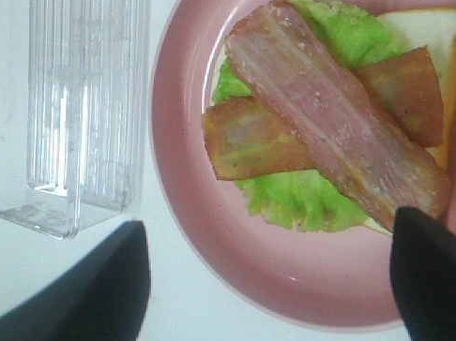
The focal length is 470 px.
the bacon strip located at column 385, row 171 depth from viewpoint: 0.201 metres
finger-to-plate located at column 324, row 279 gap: 0.145 metres
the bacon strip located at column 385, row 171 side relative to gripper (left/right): Right
